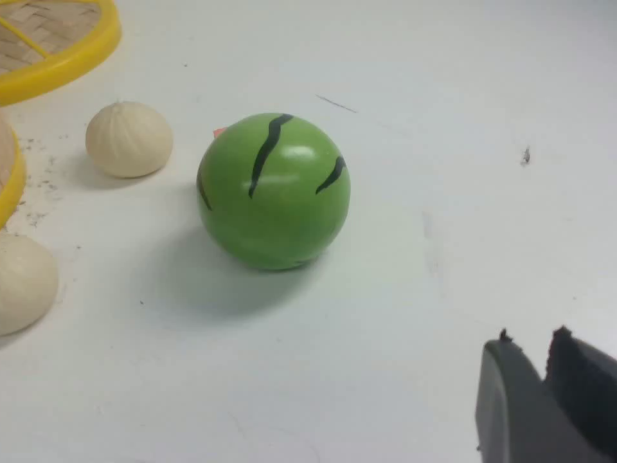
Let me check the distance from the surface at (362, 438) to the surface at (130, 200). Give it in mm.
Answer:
approximately 206 millimetres
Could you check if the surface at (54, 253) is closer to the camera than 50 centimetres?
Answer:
yes
